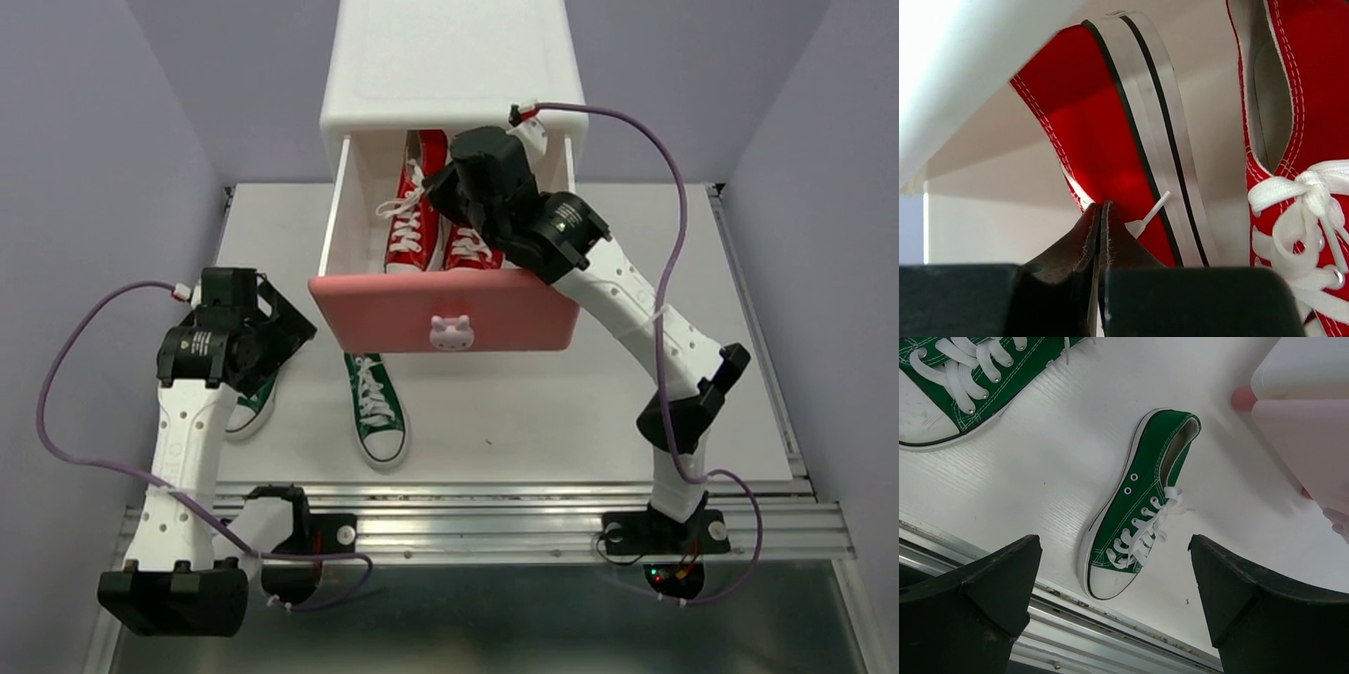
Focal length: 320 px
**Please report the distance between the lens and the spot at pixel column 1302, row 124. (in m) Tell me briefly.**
About 0.146m from the camera.

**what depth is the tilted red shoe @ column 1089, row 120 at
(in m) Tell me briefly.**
Roughly 0.141m.

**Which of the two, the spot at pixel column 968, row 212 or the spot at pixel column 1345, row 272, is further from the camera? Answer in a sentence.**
That would be the spot at pixel column 968, row 212.

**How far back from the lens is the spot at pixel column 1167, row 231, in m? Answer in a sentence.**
It's 0.158m away.

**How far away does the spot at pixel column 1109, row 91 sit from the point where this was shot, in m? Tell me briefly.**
About 0.140m.

